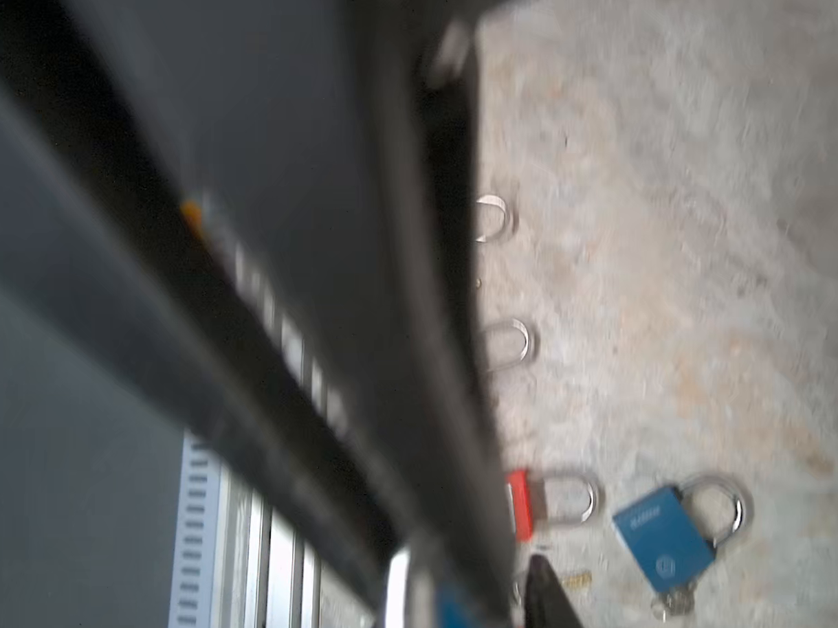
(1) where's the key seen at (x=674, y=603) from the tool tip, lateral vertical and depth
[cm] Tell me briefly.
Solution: The key seen at (x=674, y=603) is 12.7 centimeters right, 17.5 centimeters down and 11.2 centimeters forward.
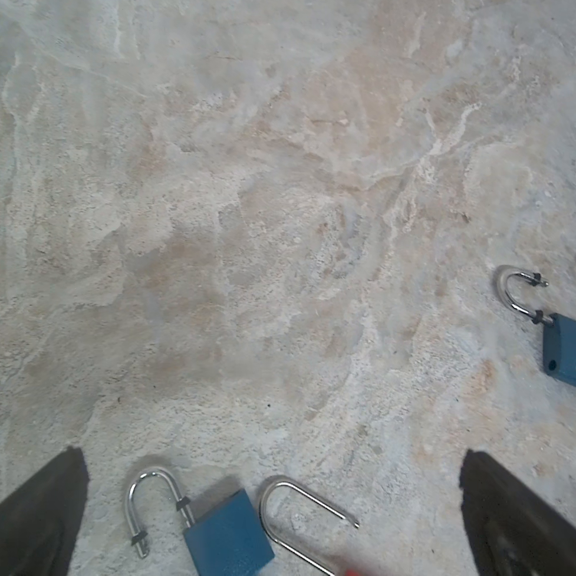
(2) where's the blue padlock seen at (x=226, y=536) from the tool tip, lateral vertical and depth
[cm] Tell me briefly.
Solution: The blue padlock seen at (x=226, y=536) is 2.1 centimeters left, 13.2 centimeters down and 6.0 centimeters forward.
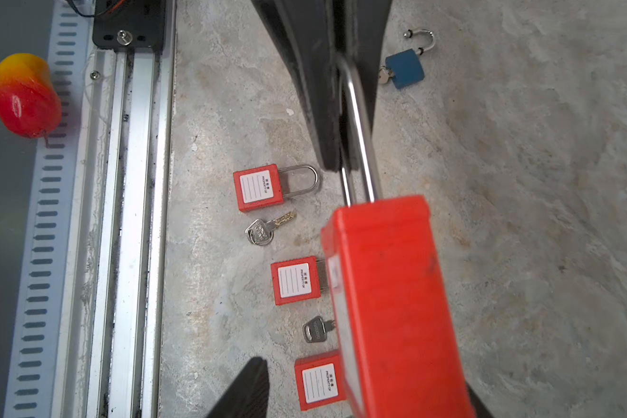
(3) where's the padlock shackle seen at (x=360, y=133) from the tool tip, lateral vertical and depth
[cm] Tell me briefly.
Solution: The padlock shackle seen at (x=360, y=133) is 0.6 centimeters right, 6.4 centimeters up and 1.5 centimeters forward.
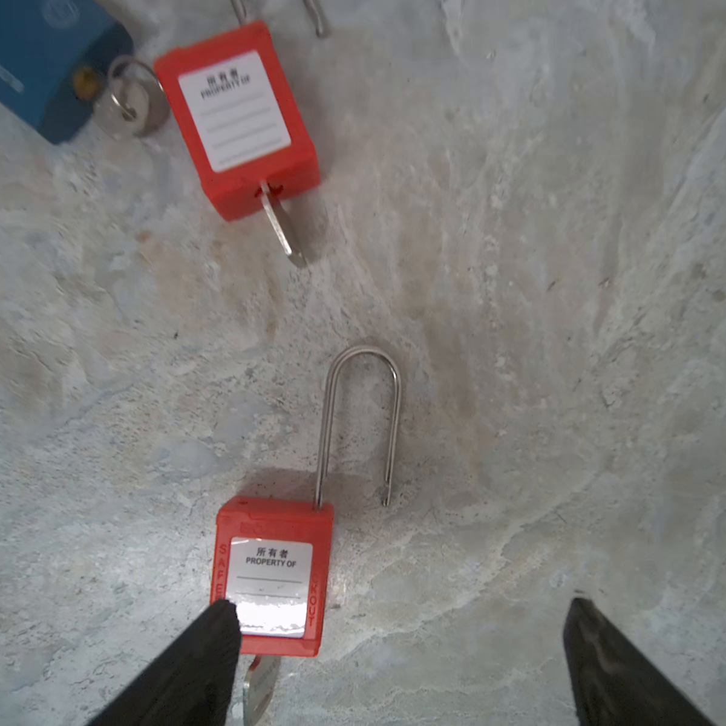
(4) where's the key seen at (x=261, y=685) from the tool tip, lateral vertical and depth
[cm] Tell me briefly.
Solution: The key seen at (x=261, y=685) is 4.8 centimeters left, 7.7 centimeters down and 3.1 centimeters forward.
